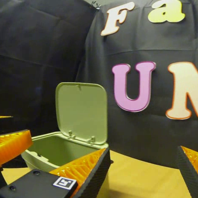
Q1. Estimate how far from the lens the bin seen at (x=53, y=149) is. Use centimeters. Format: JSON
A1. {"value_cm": 41.4}

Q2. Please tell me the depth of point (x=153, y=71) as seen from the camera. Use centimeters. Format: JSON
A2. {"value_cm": 63.8}

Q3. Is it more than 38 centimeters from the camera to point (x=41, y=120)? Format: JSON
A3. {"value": true}

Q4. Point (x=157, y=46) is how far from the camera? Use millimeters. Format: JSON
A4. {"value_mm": 621}

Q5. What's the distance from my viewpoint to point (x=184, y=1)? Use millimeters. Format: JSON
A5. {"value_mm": 490}

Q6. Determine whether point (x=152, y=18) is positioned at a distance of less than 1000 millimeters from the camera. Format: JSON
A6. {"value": true}

